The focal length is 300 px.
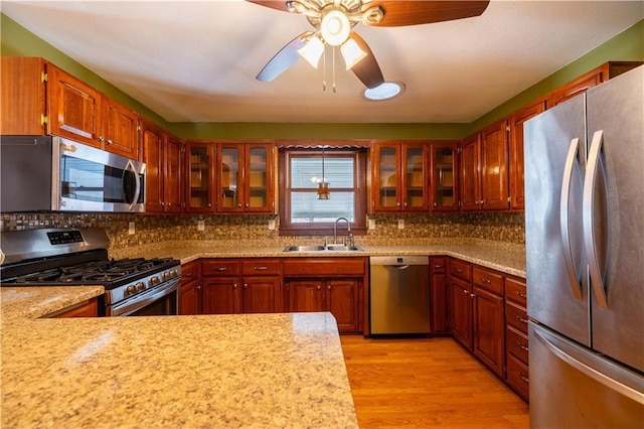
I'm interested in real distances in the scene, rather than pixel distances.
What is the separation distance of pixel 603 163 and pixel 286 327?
1.31 meters

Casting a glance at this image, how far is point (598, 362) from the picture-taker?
115cm

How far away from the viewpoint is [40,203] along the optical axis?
61.8 inches

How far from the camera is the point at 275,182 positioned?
3.26 meters

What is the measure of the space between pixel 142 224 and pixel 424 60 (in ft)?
9.75

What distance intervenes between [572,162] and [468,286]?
5.24 feet

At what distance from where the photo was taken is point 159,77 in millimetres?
2404

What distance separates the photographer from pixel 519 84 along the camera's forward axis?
2.54 meters

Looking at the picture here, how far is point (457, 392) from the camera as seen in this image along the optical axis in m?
2.09

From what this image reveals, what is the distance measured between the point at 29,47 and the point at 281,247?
2.50 meters

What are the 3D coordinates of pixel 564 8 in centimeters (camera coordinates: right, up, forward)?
(134, 114, 164)

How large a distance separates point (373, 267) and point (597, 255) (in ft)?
6.31

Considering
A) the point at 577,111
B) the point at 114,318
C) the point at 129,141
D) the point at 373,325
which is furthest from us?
the point at 373,325

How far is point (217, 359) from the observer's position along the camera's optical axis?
71 cm

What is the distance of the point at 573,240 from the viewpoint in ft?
4.04

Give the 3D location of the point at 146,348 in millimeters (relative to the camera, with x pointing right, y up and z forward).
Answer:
(-454, -347, 763)

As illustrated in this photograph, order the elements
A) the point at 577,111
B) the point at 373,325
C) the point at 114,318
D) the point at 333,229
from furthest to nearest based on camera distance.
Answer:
the point at 333,229
the point at 373,325
the point at 577,111
the point at 114,318

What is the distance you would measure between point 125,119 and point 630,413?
3.19 meters

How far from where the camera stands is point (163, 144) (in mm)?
2809

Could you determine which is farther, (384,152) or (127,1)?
(384,152)

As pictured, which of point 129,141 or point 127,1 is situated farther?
point 129,141

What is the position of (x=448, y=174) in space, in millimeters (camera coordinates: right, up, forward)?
(1437, 452, 3357)
